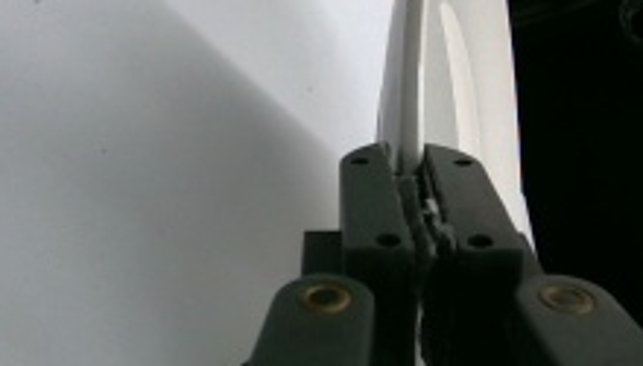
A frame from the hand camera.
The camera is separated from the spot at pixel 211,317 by 0.198 meters.
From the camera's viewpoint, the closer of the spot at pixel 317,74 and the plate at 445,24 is the plate at 445,24.
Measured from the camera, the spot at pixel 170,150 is 0.198 meters away.
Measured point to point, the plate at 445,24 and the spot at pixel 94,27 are 0.124 meters apart.
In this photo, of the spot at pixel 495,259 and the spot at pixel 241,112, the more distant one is the spot at pixel 241,112.
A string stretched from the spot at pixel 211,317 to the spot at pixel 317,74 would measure 0.155 meters.
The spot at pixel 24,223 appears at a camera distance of 0.146 meters.
